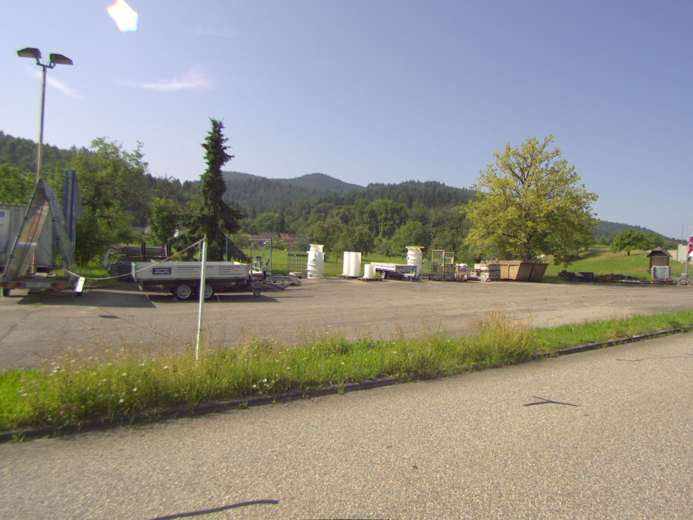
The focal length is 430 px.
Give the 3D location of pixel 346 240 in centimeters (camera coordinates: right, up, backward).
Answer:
(-1, 263, -6004)

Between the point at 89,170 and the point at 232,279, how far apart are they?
26222mm

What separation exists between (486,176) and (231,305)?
28.5 metres

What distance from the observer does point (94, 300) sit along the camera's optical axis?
35.6ft

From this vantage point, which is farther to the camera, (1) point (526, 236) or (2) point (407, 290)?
(1) point (526, 236)

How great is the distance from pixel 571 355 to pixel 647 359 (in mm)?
1227

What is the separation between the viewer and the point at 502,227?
32.2 meters

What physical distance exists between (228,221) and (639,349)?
71.8 ft

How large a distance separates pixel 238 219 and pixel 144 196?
41.8 feet

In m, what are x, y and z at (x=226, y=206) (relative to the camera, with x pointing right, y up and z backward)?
(-7.04, 2.99, -25.21)

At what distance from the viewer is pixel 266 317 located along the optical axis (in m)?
9.63

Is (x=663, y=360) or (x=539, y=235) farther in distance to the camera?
(x=539, y=235)

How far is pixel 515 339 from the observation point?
285 inches

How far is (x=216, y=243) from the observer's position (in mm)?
23726

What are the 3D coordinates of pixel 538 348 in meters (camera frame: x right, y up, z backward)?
(3.38, -1.50, -7.46)

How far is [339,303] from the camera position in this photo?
1260 centimetres

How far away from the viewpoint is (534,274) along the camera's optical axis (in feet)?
102

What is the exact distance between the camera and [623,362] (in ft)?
22.9

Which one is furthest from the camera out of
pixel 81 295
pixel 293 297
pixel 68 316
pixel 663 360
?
pixel 293 297

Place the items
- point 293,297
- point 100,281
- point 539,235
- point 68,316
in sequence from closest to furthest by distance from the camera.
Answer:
point 68,316 < point 293,297 < point 100,281 < point 539,235

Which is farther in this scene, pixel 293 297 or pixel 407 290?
pixel 407 290

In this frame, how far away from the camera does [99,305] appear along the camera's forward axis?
10.0 m

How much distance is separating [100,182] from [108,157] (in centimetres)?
212
